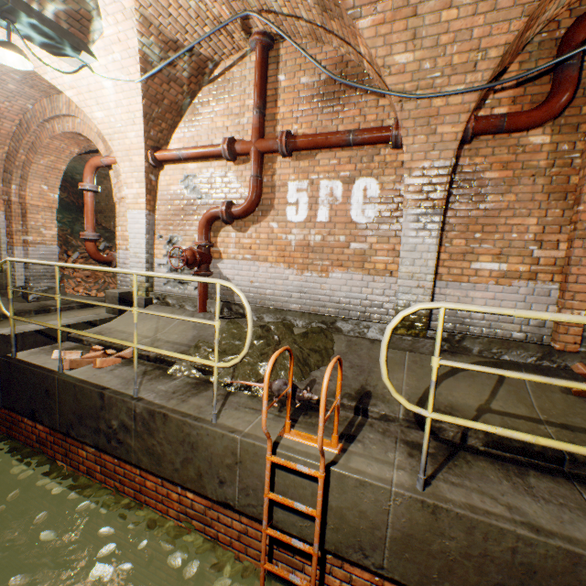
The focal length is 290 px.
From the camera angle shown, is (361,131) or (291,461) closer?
(291,461)

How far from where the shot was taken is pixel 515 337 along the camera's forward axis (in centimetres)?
362

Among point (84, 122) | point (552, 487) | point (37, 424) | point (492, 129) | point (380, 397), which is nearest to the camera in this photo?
point (552, 487)

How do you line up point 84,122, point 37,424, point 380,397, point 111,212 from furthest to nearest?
point 111,212 > point 84,122 > point 37,424 > point 380,397

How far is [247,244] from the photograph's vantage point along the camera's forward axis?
4.95m

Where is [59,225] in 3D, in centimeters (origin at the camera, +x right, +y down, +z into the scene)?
(-913, -263, 1144)

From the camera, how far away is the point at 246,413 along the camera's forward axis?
113 inches

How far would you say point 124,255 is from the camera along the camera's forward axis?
5.95 m

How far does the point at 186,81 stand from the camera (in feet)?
16.0

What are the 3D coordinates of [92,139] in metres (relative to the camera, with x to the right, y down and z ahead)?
(-4.23, -3.24, 6.19)

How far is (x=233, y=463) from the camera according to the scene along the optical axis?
255cm

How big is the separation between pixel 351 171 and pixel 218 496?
418 centimetres

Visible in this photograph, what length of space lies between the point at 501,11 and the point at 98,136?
690cm

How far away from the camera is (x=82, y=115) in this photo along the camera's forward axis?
6027 mm

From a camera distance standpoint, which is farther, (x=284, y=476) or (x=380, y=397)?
(x=380, y=397)

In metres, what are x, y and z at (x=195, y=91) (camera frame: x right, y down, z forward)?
(-1.69, -3.50, 5.07)

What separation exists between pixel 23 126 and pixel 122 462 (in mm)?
8040

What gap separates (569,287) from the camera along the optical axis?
10.6 feet

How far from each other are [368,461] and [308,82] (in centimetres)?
487

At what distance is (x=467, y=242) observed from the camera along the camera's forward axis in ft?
12.2

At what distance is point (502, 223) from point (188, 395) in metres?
4.18

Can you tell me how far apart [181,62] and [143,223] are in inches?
107

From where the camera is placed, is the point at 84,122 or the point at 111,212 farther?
the point at 111,212
